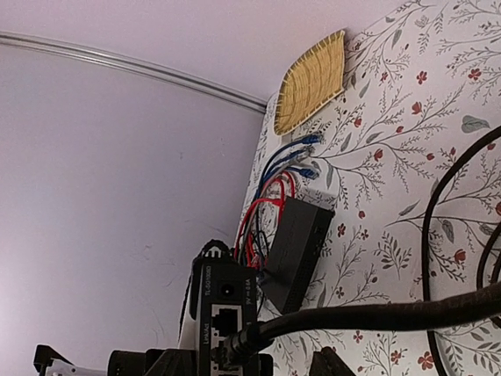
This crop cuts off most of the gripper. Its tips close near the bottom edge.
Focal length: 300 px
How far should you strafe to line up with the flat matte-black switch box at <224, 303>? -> 1.0 cm left
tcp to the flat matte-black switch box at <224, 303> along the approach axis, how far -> 3.4 cm
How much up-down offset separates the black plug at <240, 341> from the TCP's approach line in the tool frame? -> 0.6 cm up
